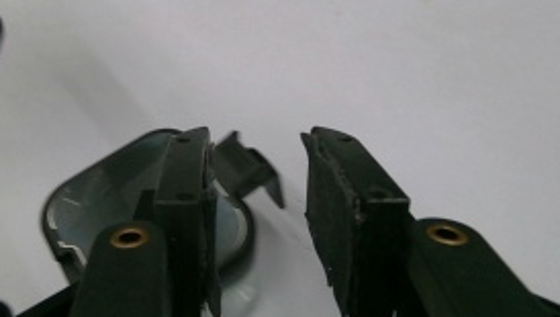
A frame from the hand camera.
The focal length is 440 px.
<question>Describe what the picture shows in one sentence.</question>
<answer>A black two-fingered gripper is open above a pale surface, with a dark-rimmed object with a clear or glassy panel and a small dark clip-like part behind its left finger.</answer>
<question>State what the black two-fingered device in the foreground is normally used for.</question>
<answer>Gripping and picking up objects</answer>
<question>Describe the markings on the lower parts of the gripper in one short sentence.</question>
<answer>Each side has a brass-coloured ring around a hole.</answer>
<question>Measure how much further back the spot at pixel (305, 25) is relative to the point at (107, 189). Tell me briefly.</question>
<answer>The spot at pixel (305, 25) is 163 mm farther back.</answer>
